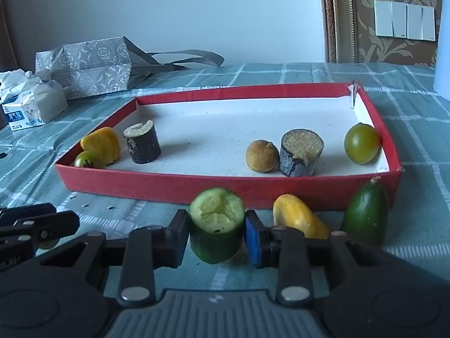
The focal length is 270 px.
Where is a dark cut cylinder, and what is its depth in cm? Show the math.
Pixel: (142, 142)
Edges: (127, 147), (157, 139)
Size in pixels = √((157 - 127)² + (147 - 139)²) = 31 px
Real size ≈ 3.3 cm
Distance from the camera = focal length · real size / size in pixels = 270 · 3.3 / 31 = 28.7 cm
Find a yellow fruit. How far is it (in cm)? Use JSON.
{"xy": [102, 145], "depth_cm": 28.5}
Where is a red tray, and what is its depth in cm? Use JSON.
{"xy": [160, 185], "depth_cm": 21.3}
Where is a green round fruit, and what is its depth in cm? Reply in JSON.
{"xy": [362, 143], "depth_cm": 21.0}
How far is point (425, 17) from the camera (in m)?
0.458
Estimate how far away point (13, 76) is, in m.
0.452
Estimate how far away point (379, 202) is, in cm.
14.2
